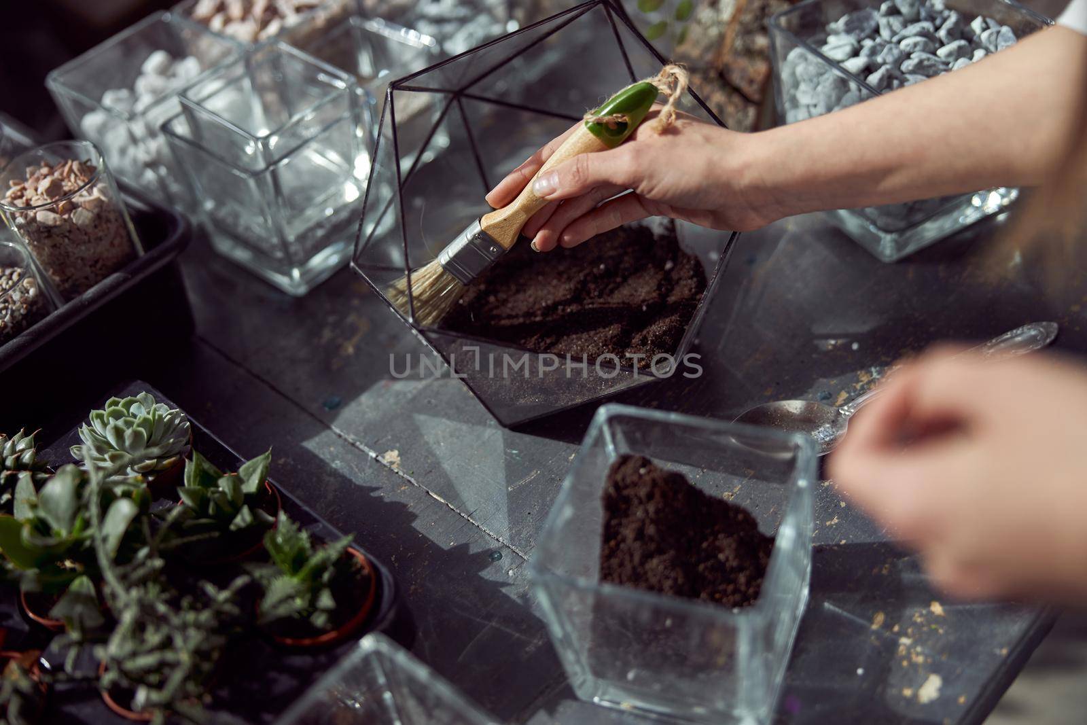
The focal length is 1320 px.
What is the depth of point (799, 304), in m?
0.78
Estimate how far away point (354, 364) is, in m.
0.79
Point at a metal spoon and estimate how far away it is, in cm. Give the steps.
Location: (838, 418)
Endpoints: (738, 422), (1056, 331)
Size in the image = sqrt((1056 - 738)^2 + (422 - 331)^2) = 331 px
Physical size: about 17.7 cm
Depth = focal length * physical size / size in the image = 1320 * 17.7 / 331 = 70.6 cm
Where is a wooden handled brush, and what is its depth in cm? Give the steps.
Location: (513, 217)
Endpoints: (405, 313), (679, 67)
Size in the image = sqrt((679 - 405)^2 + (313 - 67)^2) = 368 px
Physical size: about 19.6 cm
Depth = focal length * physical size / size in the image = 1320 * 19.6 / 368 = 70.3 cm
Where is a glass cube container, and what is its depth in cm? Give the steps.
Location: (276, 162)
Endpoints: (255, 51), (302, 293)
Size in the image = sqrt((302 - 255)^2 + (293 - 51)^2) = 247 px
Physical size: about 15.7 cm
Depth = focal length * physical size / size in the image = 1320 * 15.7 / 247 = 83.9 cm
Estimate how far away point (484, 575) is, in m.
0.67
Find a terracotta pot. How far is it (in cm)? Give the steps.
Location: (346, 625)
Endpoints: (298, 647), (376, 577)
Size in the image = sqrt((376 - 298)^2 + (647 - 577)^2) = 105 px
Physical size: about 4.8 cm
Depth = focal length * physical size / size in the image = 1320 * 4.8 / 105 = 60.3 cm
